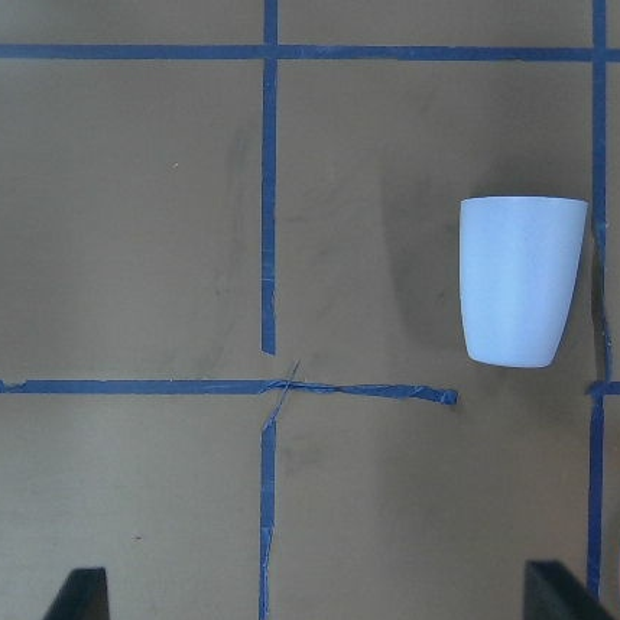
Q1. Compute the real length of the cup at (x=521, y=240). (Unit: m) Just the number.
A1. 0.105

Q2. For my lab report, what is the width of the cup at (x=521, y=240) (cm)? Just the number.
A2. 7.0

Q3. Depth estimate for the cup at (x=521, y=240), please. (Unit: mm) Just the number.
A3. 413

